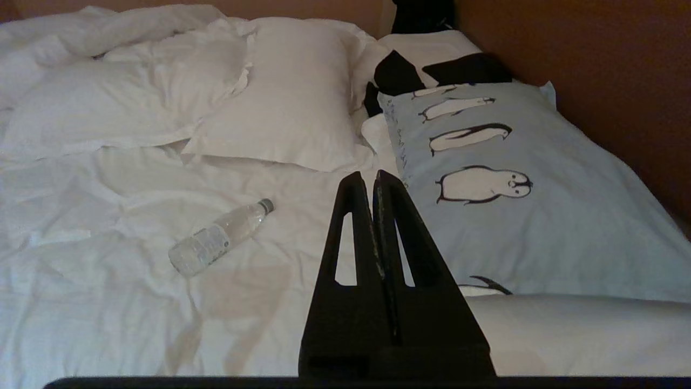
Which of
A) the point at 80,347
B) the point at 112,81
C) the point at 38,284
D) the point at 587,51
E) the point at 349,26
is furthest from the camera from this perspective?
the point at 349,26

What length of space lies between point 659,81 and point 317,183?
0.670m

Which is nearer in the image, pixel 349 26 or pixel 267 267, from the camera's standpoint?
pixel 267 267

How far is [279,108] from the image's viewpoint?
2.953 ft

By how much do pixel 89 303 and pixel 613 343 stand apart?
0.760 m

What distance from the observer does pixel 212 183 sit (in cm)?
85.6

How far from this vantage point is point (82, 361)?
50.9cm

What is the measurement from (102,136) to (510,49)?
1.280 m

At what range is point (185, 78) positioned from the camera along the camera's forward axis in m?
0.998

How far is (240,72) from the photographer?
1.005m

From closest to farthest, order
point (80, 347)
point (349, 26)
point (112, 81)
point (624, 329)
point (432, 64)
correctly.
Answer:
1. point (624, 329)
2. point (80, 347)
3. point (112, 81)
4. point (432, 64)
5. point (349, 26)

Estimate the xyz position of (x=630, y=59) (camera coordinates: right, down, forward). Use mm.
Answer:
(522, -253, 634)

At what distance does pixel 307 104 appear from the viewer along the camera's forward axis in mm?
915

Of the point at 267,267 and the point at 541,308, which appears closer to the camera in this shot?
the point at 541,308

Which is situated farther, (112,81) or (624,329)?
(112,81)

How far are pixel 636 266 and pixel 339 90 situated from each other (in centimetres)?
80.3

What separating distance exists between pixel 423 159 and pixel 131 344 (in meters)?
0.530

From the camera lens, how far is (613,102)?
2.215 ft

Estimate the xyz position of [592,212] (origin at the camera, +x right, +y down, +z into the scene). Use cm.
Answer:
(29.6, 1.9, 41.6)

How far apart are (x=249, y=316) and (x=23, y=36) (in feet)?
4.895

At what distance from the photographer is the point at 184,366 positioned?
1.642ft

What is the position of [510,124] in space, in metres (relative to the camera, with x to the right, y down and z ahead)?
(0.249, -0.109, 0.526)

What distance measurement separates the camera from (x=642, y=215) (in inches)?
16.18
